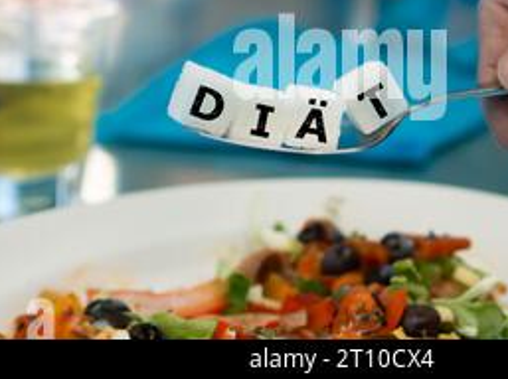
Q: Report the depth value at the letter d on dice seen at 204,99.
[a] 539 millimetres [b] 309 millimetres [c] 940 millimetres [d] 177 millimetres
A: [a]
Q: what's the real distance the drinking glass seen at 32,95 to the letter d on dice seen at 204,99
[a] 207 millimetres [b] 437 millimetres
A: [a]
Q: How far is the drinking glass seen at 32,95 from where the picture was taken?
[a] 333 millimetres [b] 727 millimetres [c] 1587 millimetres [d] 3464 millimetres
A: [b]
